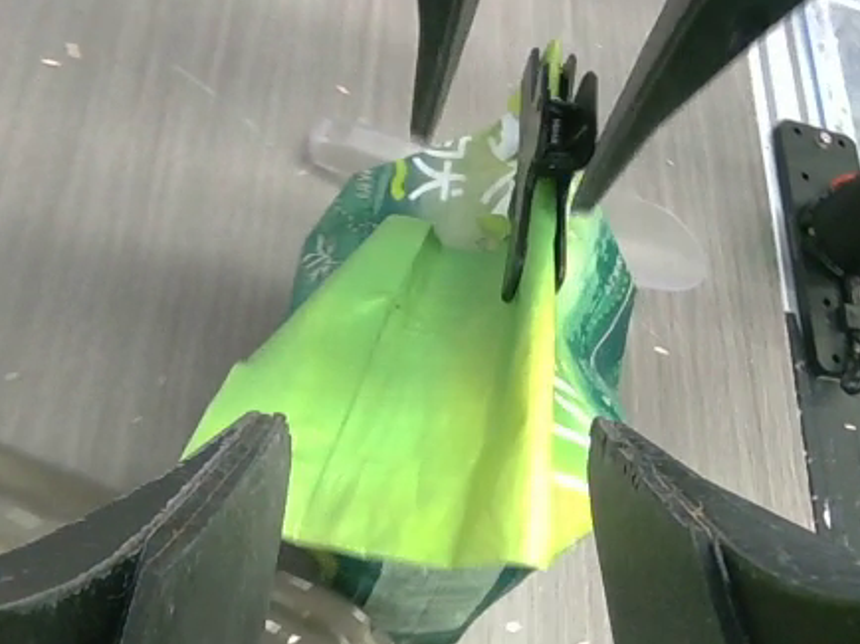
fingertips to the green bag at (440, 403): 82 millimeters
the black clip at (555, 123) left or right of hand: Right
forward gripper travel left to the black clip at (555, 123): 131 millimeters
